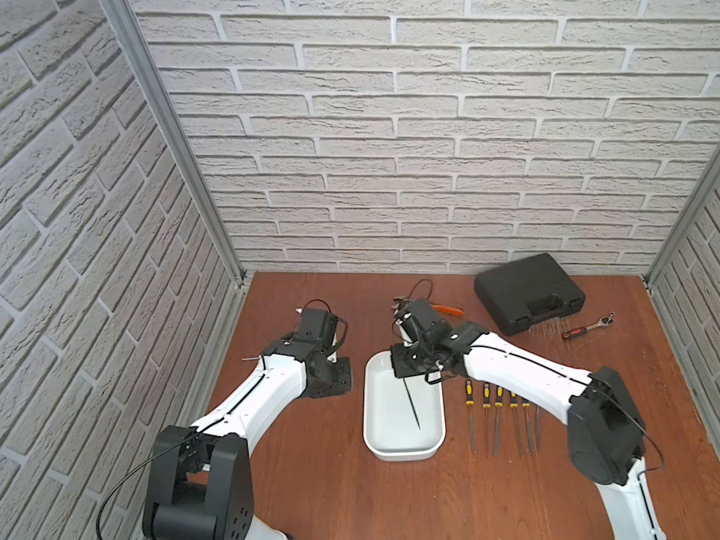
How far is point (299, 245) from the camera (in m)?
1.195
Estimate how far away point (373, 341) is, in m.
1.086
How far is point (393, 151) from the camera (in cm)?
98.4
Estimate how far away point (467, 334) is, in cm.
68.1
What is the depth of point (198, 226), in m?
1.068
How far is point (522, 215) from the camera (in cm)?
112.2
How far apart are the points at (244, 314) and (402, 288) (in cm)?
42.4
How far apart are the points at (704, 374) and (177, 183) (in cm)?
130.3
